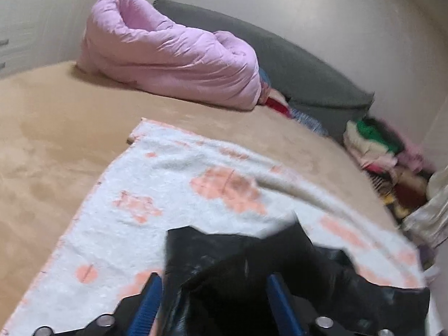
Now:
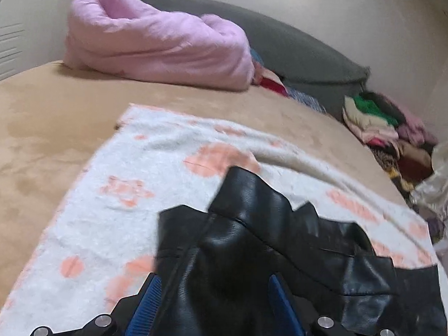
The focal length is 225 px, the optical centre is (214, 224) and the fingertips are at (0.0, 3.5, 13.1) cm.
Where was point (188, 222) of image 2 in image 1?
[194, 243]
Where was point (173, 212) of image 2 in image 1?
[180, 231]
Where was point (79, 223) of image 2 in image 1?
[94, 233]
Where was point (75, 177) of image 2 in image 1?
[89, 189]
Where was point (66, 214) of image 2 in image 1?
[81, 224]
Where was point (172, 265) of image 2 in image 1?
[179, 281]
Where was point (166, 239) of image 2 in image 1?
[173, 257]
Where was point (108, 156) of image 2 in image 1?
[120, 171]
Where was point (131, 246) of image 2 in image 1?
[141, 259]
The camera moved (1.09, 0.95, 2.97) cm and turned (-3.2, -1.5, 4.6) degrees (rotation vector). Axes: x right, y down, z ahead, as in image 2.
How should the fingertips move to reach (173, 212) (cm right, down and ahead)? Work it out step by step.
Match in image 1: (180, 231)
Lens distortion: too large to triangulate
Estimated depth: about 21.3 cm
Right of the camera = (x - centre x) * depth / focal length = (173 - 214) * 21.3 / 225 = -3.9 cm
Down from the camera = (y - centre y) * depth / focal length = (212 - 224) * 21.3 / 225 = -1.1 cm
From the fingertips = (right, down, depth) - fingertips = (-3.9, -1.1, 21.3) - (0.0, 3.5, 13.1) = (-3.9, -4.6, 8.2) cm
Between the fingers? no
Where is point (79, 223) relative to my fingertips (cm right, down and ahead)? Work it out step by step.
Match in image 1: (94, 233)
Lens distortion: too large to triangulate
Estimated depth: about 20.7 cm
Right of the camera: about -14.2 cm
Down from the camera: about -0.1 cm
From the fingertips = (right, down, depth) - fingertips = (-14.2, -0.1, 20.7) - (0.0, 3.5, 13.1) = (-14.2, -3.6, 7.6) cm
Between the fingers? no
